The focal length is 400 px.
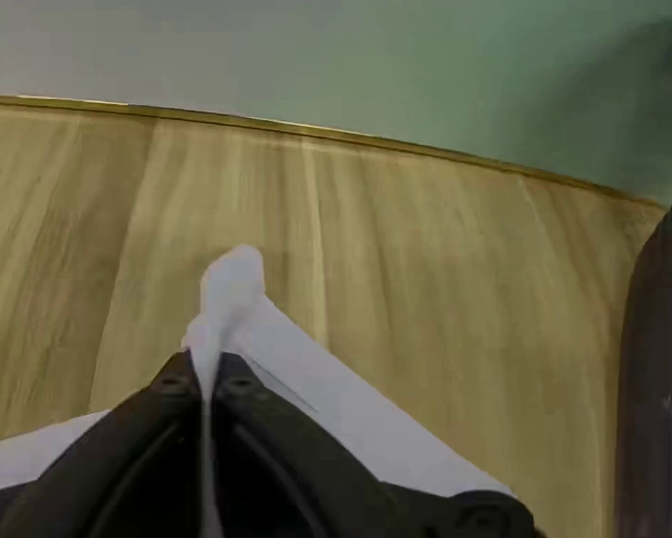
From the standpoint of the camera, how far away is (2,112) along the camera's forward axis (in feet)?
0.485

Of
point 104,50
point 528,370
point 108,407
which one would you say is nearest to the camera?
point 108,407

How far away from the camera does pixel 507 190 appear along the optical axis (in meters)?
0.241

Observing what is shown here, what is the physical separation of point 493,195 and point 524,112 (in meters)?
0.052

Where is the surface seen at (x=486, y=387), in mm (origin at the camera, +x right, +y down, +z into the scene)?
(68, 53, 170)

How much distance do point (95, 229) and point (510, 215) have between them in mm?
222

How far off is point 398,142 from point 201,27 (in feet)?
0.409

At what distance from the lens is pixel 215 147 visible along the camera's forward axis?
0.184 m

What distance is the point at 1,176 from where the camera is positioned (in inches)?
5.32

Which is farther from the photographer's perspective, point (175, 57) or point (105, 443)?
point (175, 57)

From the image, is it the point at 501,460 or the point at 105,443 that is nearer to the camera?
the point at 105,443

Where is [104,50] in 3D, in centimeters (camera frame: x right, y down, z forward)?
(-10.0, -9.7, 13.8)

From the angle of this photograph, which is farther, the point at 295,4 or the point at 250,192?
the point at 250,192

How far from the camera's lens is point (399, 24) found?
15.8 cm

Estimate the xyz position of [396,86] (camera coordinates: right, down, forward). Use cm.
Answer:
(3.5, -8.8, 18.7)

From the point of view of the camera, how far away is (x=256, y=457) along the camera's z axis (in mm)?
77

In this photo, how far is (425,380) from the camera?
0.532 ft

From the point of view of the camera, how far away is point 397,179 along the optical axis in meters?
0.213

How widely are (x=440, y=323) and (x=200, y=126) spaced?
0.151m

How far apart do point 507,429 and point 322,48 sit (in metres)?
0.187

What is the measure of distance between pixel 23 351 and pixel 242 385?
0.289 ft

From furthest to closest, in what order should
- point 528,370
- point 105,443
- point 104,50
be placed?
point 528,370 > point 104,50 > point 105,443

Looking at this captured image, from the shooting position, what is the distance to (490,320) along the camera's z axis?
0.188m
